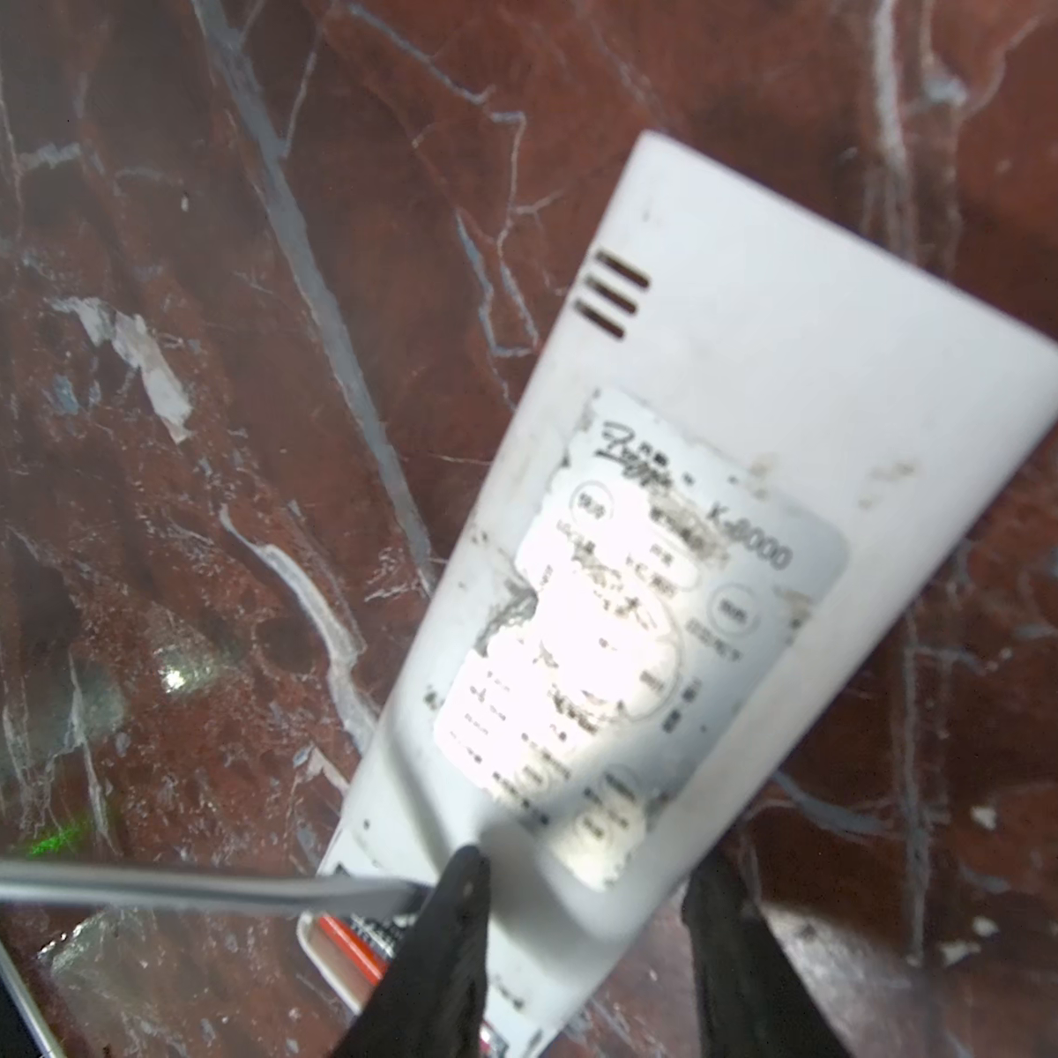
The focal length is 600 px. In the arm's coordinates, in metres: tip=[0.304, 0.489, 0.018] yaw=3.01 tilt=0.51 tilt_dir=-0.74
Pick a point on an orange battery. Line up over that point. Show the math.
Orange battery: at (349, 944)
Where the gripper would land: (575, 873)
Gap right in the image ≈ -0.046 m
Gap up in the image ≈ -0.026 m
Image right, in the arm's axes = (cos(yaw), sin(yaw)) = (cos(3.01), sin(3.01)) = (-0.991, 0.131)
Image up, in the arm's axes = (-sin(yaw), cos(yaw)) = (-0.131, -0.991)
Move = gap right × image right + gap up × image up = -0.046 × (-0.991, 0.131) + (-0.026) × (-0.131, -0.991) = (0.049, 0.020) m
Target = tip + move = (0.304, 0.489) + (0.049, 0.020) = (0.353, 0.509) m
Length of the move = √(0.049² + 0.020²) = 0.053 m
Lined up already (within 0.02 m)? 0.053 ≥ 0.02, so no
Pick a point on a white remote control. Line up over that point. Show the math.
White remote control: at (719, 512)
Where the gripper would land: (575, 873)
Gap right in the image ≈ 0.022 m
Gap up in the image ≈ 0.056 m
Image right, in the arm's axes = (cos(yaw), sin(yaw)) = (cos(3.01), sin(3.01)) = (-0.991, 0.131)
Image up, in the arm's axes = (-sin(yaw), cos(yaw)) = (-0.131, -0.991)
Move = gap right × image right + gap up × image up = 0.022 × (-0.991, 0.131) + 0.056 × (-0.131, -0.991) = (-0.029, -0.053) m
Target = tip + move = (0.304, 0.489) + (-0.029, -0.053) = (0.275, 0.436) m
Length of the move = √((-0.029)² + (-0.053)²) = 0.060 m
Lined up already (within 0.02 m)? 0.060 ≥ 0.02, so no
